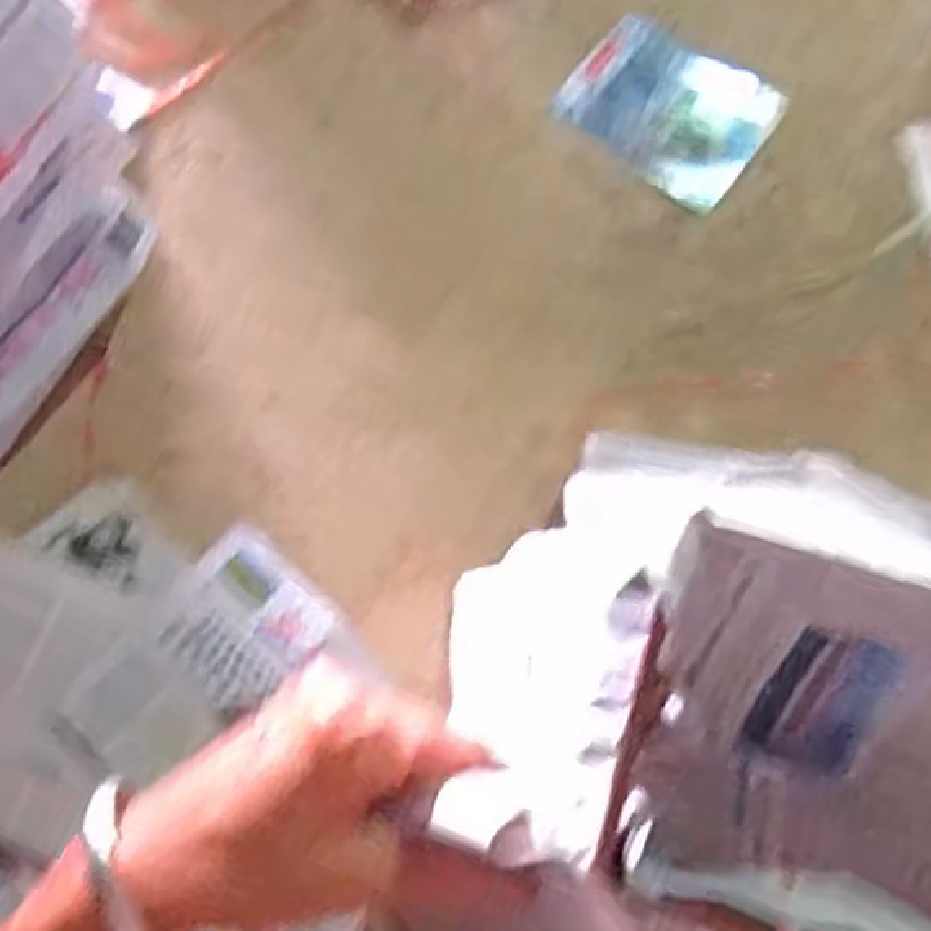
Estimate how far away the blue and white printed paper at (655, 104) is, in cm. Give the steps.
Edges: (591, 49), (749, 165)
Real size ≈ 26.5 cm
Apparent size = √((749 - 591)² + (165 - 49)²) = 196 px
Focal length ≈ 1140 px
Distance from the camera = focal length × real size / apparent size = 1140 × 26.5 / 196 = 154.1 cm
